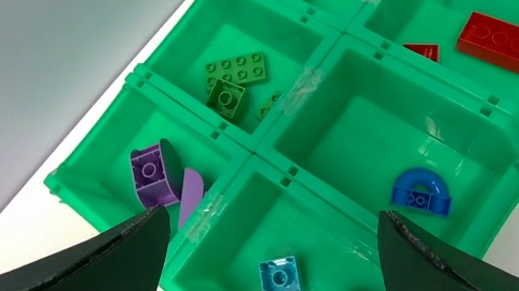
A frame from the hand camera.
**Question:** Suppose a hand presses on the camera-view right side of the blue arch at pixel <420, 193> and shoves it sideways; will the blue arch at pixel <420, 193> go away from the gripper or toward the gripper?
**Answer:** Toward the gripper

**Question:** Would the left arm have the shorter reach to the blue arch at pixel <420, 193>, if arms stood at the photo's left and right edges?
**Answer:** No

